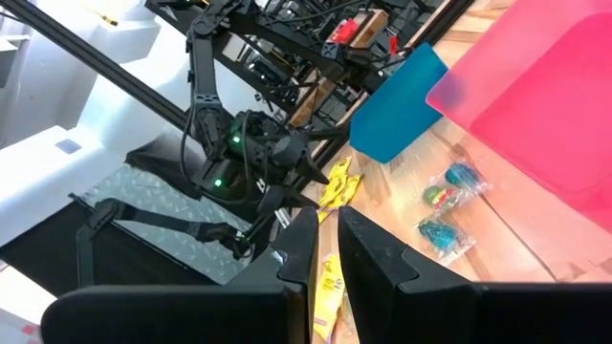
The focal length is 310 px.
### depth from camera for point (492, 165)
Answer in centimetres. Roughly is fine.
32 cm

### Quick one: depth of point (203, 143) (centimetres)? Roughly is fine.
54 cm

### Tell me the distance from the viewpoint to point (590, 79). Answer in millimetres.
281 mm

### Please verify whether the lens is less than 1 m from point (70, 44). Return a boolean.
true

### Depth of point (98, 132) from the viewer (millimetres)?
3252 mm

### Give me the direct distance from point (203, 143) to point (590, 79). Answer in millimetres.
505 mm

